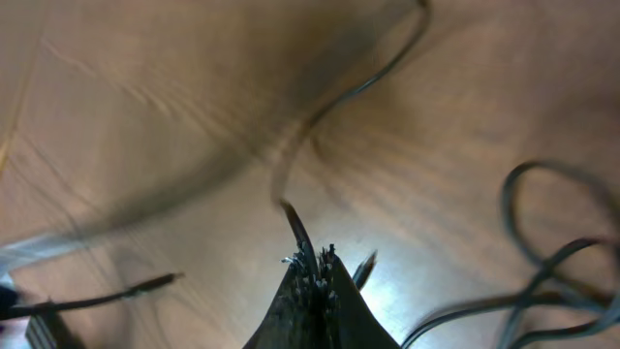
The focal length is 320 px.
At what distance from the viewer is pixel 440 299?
22.4 cm

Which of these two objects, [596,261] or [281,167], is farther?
[281,167]

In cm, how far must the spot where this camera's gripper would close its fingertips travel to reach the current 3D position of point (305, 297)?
2.1

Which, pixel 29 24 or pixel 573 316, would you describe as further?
pixel 29 24

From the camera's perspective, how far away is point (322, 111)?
0.944ft

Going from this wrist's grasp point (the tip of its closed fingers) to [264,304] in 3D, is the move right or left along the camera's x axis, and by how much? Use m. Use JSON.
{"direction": "left", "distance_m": 0.040}

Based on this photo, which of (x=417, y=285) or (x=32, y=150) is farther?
(x=32, y=150)

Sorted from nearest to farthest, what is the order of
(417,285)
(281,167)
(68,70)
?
1. (417,285)
2. (281,167)
3. (68,70)

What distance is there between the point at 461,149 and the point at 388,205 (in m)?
0.07

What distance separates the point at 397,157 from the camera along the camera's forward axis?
0.25 meters

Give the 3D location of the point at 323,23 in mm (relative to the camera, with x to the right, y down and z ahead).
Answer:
(15, -141, 295)

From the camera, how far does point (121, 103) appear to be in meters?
0.46

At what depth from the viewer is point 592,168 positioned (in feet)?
0.62

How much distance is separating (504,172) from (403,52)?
11.9 cm

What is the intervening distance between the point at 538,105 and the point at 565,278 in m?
0.11

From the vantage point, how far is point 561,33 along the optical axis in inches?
7.95

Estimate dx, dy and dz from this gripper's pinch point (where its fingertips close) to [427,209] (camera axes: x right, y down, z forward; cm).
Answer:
(9.0, -0.7, 14.0)

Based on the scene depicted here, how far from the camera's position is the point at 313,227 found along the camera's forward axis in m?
0.28

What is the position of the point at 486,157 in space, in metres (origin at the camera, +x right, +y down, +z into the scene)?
(0.125, -0.011, 0.218)

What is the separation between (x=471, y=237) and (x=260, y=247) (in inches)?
7.38

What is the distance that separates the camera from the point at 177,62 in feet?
1.32

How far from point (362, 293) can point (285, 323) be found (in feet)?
0.68

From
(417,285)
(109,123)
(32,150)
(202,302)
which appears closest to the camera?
(417,285)

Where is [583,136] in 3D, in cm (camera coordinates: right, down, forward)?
(17.1, -2.3, 19.2)

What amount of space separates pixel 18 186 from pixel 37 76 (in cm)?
22.9

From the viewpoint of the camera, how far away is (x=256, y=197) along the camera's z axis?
12.53 inches

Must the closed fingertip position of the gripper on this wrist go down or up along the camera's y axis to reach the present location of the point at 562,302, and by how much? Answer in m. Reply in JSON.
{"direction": "down", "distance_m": 0.044}
